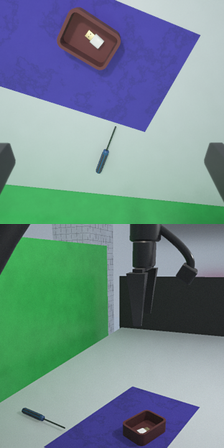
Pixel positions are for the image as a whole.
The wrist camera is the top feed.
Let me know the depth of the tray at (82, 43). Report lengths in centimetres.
33.6cm
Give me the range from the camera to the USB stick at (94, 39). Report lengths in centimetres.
32.4cm
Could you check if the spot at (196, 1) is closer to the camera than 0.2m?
No
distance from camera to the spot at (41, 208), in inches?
23.3in
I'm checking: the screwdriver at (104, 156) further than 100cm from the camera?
No
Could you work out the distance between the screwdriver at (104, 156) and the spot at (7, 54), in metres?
0.288m
